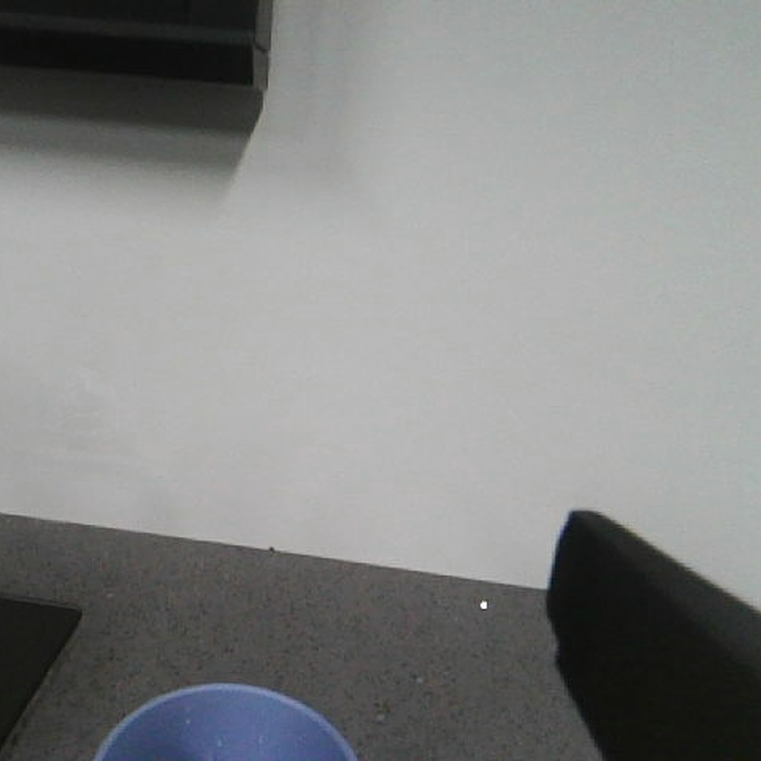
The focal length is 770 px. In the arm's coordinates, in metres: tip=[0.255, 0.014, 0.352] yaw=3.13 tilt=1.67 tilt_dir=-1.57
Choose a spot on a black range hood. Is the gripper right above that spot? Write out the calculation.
Black range hood: at (206, 40)
Where the gripper would land: below the image
Offset right in the image: about -0.037 m
Offset up in the image: about 0.324 m
Image right, in the arm's axes = (cos(yaw), sin(yaw)) = (cos(3.13), sin(3.13)) = (-1.000, 0.012)
Image up, in the arm's axes = (-sin(yaw), cos(yaw)) = (-0.012, -1.000)
Move = offset right * image right + offset up * image up = -0.037 * (-1.000, 0.012) + 0.324 * (-0.012, -1.000) = (0.033, -0.324) m
New position = tip + move = (0.255, 0.014) + (0.033, -0.324) = (0.288, -0.310) m
Distance to move = sqrt(0.033^2 + (-0.324)^2) = 0.326 m
Lined up (within 0.02 m)? 0.326 >= 0.02, so no
